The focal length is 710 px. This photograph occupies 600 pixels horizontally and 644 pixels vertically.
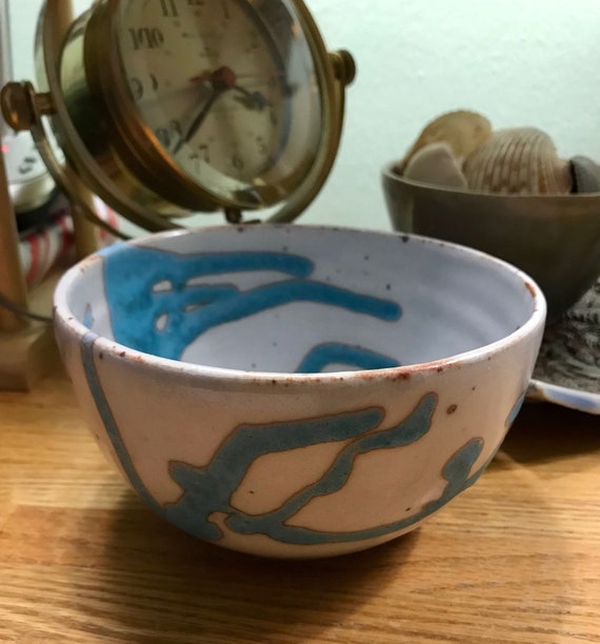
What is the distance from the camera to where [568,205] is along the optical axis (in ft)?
1.29

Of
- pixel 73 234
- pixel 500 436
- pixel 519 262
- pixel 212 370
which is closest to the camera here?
pixel 212 370

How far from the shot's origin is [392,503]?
24 cm

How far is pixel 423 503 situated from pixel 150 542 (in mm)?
121

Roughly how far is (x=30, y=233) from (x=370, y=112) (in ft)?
1.07

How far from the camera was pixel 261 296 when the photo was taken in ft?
1.40

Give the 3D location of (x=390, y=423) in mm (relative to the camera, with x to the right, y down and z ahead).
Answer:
(28, 31, 220)

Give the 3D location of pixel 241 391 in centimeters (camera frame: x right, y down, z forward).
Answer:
(-2, 2, 21)

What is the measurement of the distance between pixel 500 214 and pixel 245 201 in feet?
0.55

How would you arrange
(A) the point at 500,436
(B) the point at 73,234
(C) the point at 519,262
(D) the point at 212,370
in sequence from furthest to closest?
(B) the point at 73,234 → (C) the point at 519,262 → (A) the point at 500,436 → (D) the point at 212,370

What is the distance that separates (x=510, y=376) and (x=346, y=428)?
0.07 metres

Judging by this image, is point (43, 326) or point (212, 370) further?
point (43, 326)

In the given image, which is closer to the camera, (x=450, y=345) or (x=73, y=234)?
(x=450, y=345)

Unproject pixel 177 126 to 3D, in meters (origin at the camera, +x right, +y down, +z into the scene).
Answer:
(-0.08, -0.12, 0.45)

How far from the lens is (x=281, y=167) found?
0.48m

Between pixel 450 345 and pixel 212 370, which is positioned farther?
pixel 450 345

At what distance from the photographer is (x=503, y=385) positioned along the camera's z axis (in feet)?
0.79

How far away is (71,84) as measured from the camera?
416mm

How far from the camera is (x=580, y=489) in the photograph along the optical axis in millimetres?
344

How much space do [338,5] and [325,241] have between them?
12.3 inches

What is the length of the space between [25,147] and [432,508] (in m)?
0.40

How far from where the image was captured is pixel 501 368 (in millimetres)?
238

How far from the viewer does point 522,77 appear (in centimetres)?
61
